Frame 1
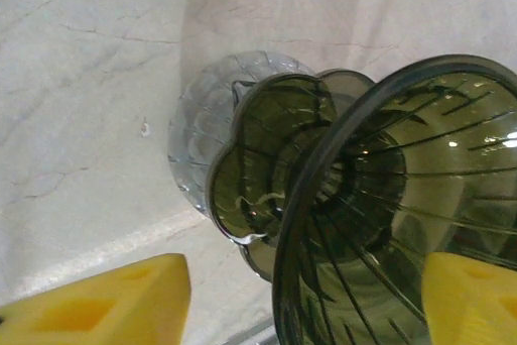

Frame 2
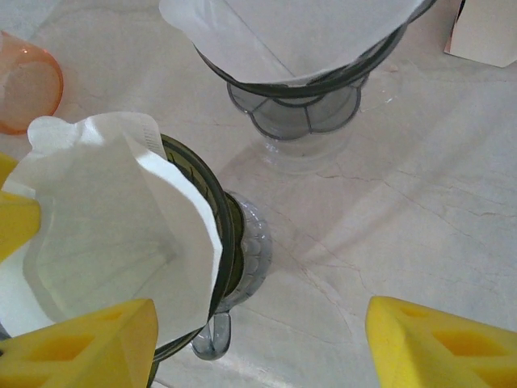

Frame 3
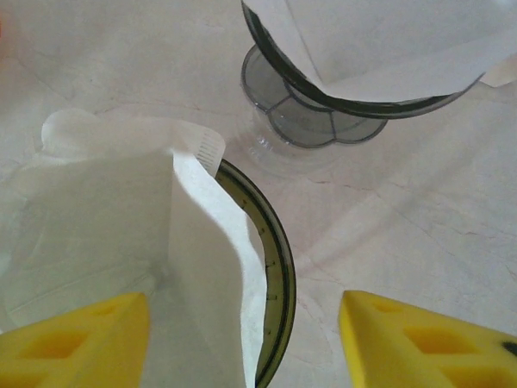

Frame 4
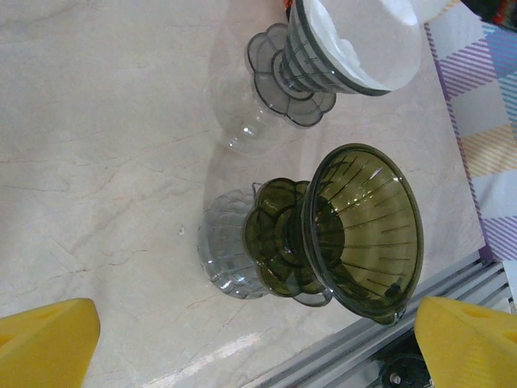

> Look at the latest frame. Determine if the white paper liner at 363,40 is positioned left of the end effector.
Nope.
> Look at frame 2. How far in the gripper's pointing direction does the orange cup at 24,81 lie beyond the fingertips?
31.9 cm.
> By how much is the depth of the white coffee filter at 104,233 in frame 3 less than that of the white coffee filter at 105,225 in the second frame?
3.3 cm.
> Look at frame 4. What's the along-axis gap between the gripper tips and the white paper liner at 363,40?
15.4 cm.
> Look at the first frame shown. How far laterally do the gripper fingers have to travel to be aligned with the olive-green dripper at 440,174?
5.2 cm right.
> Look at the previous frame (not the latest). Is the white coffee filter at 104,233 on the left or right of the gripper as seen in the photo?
Left.
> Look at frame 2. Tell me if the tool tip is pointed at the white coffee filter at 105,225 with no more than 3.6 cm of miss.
Nope.
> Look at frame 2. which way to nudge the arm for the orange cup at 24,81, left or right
Left.
